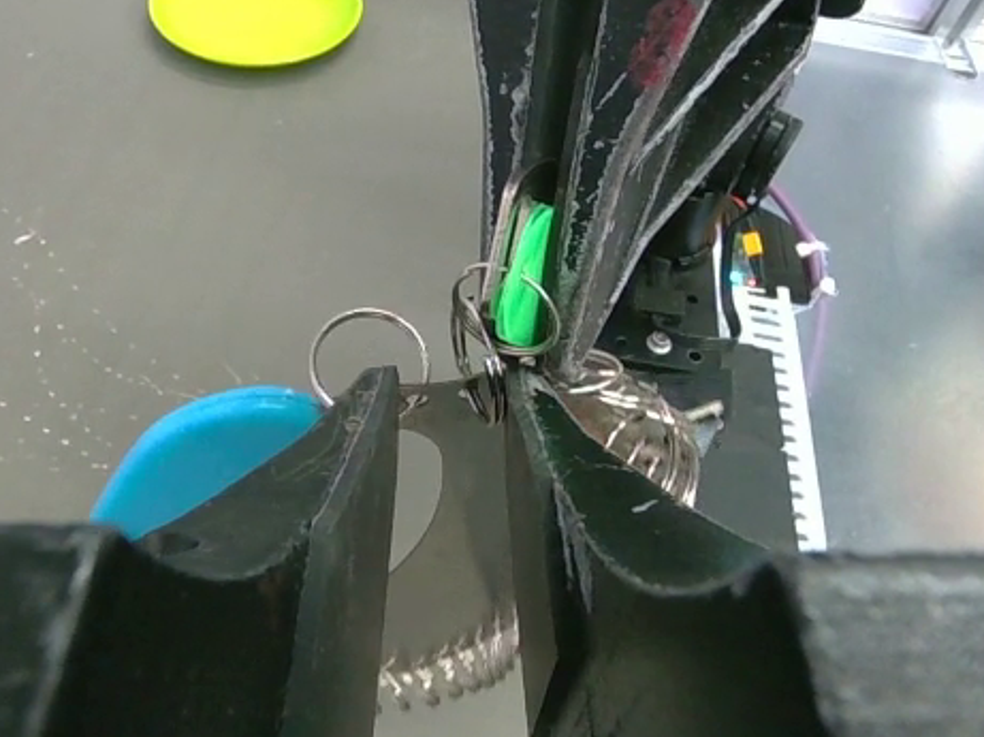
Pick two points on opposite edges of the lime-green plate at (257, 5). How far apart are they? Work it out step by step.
Physical size ≈ 15.3 cm
Opposite edges: (148, 6), (361, 6)
Apparent size = 361 − 148 = 213 px
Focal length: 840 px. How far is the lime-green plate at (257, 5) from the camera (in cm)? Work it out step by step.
Distance from the camera = focal length × physical size ÷ apparent size = 840 × 15.3 ÷ 213 = 60.3 cm
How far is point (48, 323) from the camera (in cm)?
43.5
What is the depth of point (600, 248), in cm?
12.6
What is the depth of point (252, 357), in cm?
43.4
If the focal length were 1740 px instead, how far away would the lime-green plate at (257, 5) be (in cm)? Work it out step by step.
Distance from the camera = focal length × physical size ÷ apparent size = 1740 × 15.3 ÷ 213 = 125.0 cm
